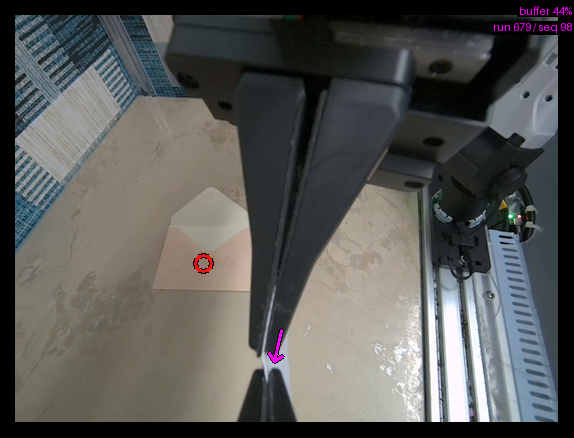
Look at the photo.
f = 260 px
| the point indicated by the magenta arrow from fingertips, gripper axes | right 0.3 centimeters, up 1.0 centimeters, forward 0.2 centimeters |
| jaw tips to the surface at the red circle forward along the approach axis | 30.7 centimeters |
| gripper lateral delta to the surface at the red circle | left 10.1 centimeters |
